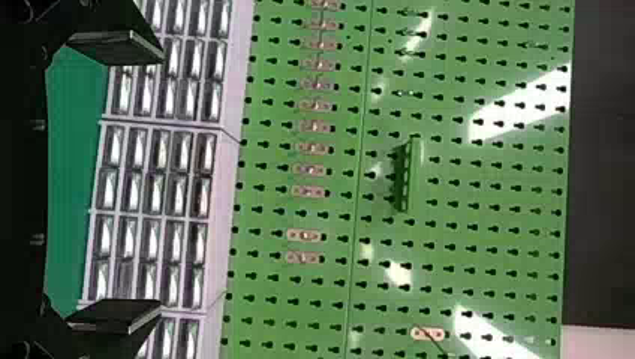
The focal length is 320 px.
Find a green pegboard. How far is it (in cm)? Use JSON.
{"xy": [447, 139], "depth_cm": 75.7}
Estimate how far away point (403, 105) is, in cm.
75.9
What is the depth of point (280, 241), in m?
0.732
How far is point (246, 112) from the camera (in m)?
0.748
